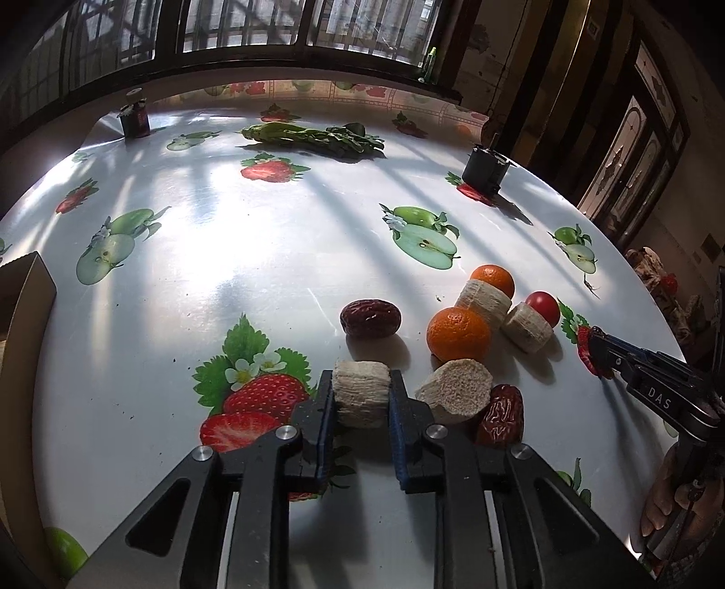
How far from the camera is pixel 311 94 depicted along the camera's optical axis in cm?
43.5

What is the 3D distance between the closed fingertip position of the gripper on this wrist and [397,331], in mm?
41

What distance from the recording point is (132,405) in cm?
9.6

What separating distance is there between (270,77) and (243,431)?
121.9 centimetres

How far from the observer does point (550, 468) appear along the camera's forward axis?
0.183ft

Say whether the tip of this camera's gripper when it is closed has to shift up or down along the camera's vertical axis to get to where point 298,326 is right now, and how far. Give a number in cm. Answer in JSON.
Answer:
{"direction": "up", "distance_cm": 2.3}

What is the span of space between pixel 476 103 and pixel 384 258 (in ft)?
4.66

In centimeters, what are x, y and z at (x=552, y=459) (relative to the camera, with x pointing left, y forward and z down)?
(-11.7, 12.1, 9.4)

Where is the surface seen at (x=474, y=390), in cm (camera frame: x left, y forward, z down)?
(-5.4, 12.0, 4.0)

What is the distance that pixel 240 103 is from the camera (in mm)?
410

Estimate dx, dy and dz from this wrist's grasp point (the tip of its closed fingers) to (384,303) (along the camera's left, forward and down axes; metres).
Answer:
(-0.012, 0.015, -0.036)

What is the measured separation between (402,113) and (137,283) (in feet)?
1.91

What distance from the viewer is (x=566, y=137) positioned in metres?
0.89

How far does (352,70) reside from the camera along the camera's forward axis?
0.85 metres

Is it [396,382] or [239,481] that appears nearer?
[239,481]

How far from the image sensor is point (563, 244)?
0.32 metres

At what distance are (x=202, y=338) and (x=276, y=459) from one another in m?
0.09

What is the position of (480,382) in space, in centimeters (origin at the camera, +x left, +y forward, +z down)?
(-5.8, 12.2, 3.7)

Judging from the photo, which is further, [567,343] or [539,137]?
[539,137]

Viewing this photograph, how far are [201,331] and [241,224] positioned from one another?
3.84 inches

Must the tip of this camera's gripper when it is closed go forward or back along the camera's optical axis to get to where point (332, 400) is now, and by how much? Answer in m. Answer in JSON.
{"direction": "back", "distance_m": 0.029}

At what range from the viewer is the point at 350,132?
0.33m

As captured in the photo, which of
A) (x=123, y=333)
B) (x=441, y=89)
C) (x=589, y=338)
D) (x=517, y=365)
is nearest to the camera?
(x=123, y=333)

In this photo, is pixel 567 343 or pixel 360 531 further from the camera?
pixel 567 343

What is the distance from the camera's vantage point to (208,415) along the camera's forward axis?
0.348 feet

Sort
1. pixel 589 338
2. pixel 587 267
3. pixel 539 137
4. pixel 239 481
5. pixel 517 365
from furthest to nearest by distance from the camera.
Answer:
pixel 539 137 → pixel 587 267 → pixel 589 338 → pixel 517 365 → pixel 239 481

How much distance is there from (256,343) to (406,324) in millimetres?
87
